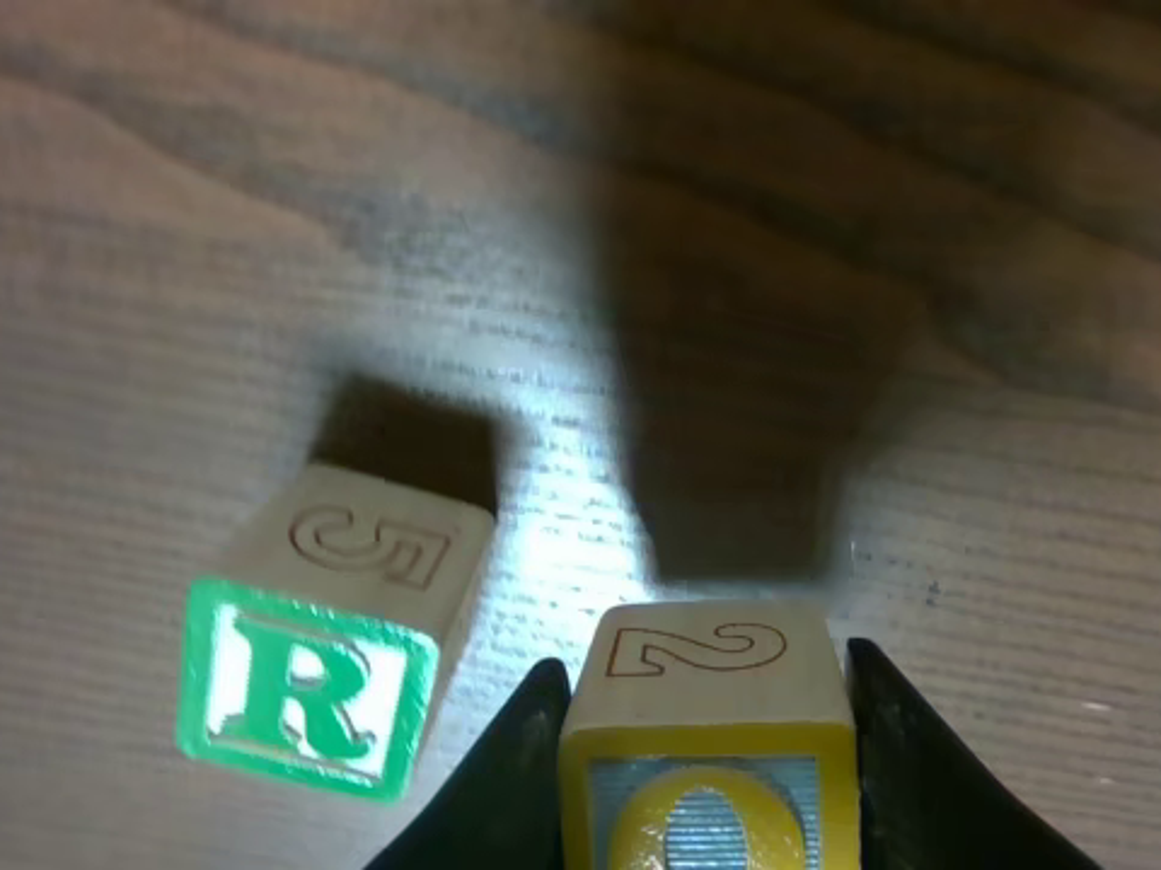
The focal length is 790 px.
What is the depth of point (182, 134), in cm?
9.9
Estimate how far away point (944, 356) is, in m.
0.109
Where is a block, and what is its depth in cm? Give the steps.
Pixel: (707, 735)
Opposite edges: (562, 735), (855, 735)
Apparent span = 855 - 562 = 293 px
Actual span ≈ 2.8 cm
Depth = focal length * actual span / apparent span = 790 * 2.8 / 293 = 7.5 cm
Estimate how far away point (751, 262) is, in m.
0.104
